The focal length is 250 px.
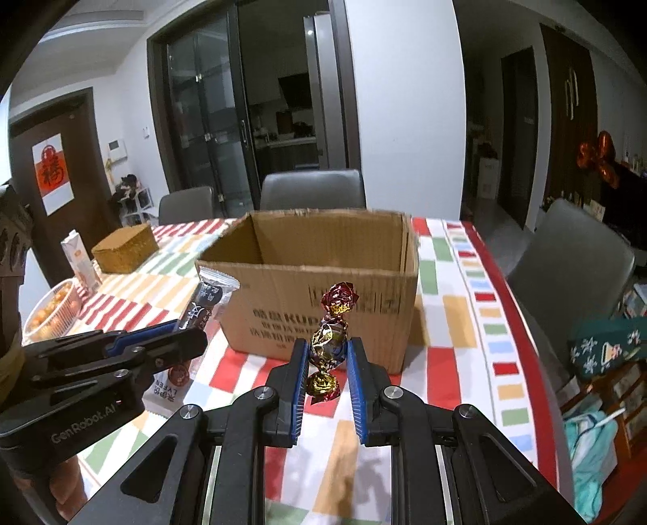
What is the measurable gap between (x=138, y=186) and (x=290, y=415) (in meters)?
2.450

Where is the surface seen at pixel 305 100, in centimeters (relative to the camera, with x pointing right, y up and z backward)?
(-30.6, 251.9, -286.3)

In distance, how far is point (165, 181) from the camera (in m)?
1.638

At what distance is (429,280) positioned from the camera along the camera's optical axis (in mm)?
422

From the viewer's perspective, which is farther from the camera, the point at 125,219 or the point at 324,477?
the point at 125,219

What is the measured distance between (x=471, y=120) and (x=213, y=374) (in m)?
4.162

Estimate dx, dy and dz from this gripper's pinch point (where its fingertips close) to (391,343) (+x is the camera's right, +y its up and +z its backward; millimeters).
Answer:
(64, -29, -112)

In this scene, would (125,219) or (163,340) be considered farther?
(125,219)

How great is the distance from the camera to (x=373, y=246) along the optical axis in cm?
34.0

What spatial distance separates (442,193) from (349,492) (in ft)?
4.724

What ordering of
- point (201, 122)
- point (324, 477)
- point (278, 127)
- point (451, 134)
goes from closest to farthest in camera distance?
point (324, 477) → point (451, 134) → point (201, 122) → point (278, 127)

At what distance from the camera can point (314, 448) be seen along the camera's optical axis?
21.7 cm

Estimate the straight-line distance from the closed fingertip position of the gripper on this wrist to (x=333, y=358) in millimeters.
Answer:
16

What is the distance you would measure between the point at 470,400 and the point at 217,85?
200.8 cm

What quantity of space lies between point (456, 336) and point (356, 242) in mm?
197

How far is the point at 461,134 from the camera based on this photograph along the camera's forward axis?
40.58 inches

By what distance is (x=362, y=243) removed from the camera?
341 millimetres

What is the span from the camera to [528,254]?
60.6cm

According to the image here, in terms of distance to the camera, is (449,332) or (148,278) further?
(148,278)

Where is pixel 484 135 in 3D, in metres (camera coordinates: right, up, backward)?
(2.235, 2.038, -2.596)

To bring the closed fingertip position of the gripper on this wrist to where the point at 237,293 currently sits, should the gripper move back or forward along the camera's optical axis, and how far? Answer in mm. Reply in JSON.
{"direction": "forward", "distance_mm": 118}

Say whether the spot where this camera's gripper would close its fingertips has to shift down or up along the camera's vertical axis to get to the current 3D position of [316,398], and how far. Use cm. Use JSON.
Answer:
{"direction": "down", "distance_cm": 2.3}

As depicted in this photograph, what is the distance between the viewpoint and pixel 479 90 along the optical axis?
7.657 feet

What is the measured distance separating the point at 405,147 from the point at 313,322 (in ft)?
4.158

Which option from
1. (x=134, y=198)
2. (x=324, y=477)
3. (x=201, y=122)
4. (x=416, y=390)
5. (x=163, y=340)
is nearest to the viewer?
(x=163, y=340)

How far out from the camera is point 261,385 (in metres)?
0.287

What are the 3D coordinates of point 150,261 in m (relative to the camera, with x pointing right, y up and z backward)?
(-0.532, 0.050, -0.615)
